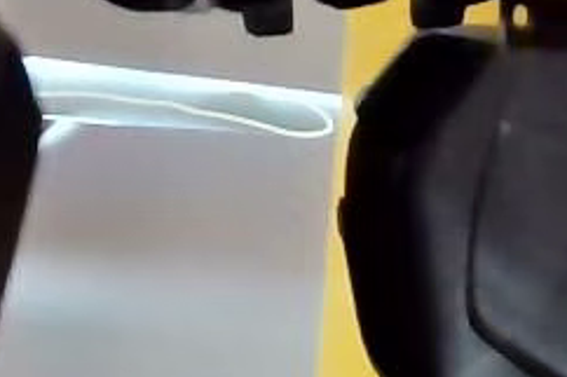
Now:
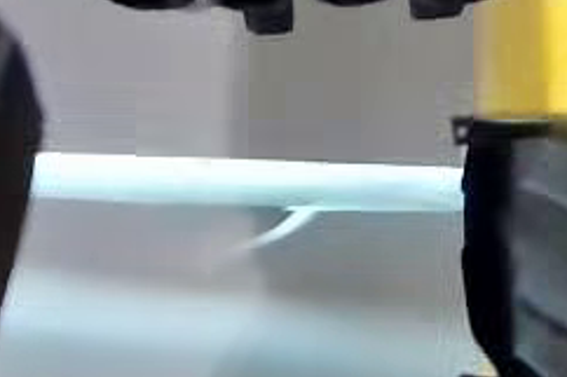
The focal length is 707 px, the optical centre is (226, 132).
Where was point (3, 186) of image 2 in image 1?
on the gripper
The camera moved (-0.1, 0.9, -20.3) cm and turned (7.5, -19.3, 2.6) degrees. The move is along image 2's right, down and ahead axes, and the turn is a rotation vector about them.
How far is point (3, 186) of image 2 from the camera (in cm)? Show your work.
Same point in image 1: it moves with the camera, so can't triangulate
Estimated depth ≈ 6.8 cm
